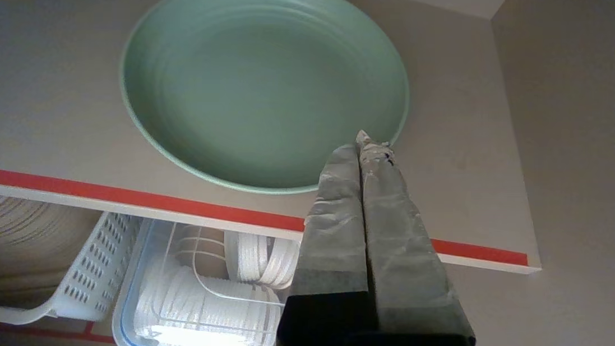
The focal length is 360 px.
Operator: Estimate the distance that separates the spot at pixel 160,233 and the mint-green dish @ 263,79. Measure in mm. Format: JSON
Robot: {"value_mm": 245}
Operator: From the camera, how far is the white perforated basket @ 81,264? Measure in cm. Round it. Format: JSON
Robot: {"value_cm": 43}
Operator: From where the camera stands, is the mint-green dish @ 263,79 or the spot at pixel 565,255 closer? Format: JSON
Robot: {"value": "spot at pixel 565,255"}
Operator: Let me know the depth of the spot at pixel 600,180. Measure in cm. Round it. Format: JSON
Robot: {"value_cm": 21}
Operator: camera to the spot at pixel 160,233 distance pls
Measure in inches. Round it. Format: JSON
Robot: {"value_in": 17}
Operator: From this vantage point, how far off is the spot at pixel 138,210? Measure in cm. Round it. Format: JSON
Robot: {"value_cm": 23}
